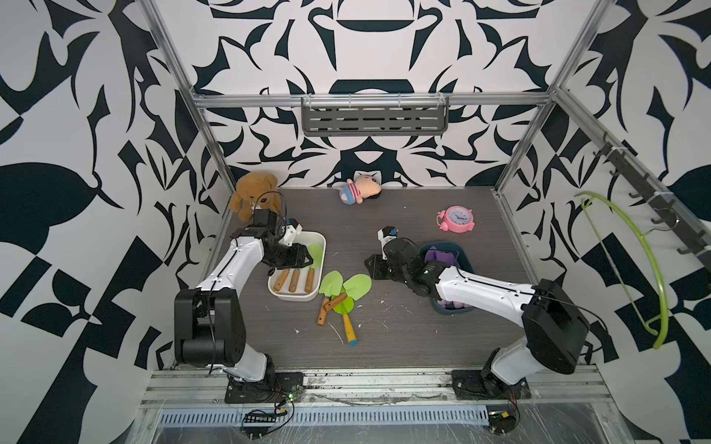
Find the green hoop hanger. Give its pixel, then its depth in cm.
(584, 201), 80.1 cm
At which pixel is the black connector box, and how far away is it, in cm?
(500, 421), 72.7 cm
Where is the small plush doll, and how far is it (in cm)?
(366, 186), 113.4 cm
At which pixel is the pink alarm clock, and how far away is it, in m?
(456, 218), 1.097 m
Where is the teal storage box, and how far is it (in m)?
(464, 262), 0.958 m
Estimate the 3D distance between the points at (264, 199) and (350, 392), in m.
0.657
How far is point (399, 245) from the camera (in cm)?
65.2
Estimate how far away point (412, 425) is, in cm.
70.5
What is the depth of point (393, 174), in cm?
122.7
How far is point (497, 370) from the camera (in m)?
0.636
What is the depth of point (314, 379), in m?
0.771
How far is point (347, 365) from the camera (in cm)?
79.3
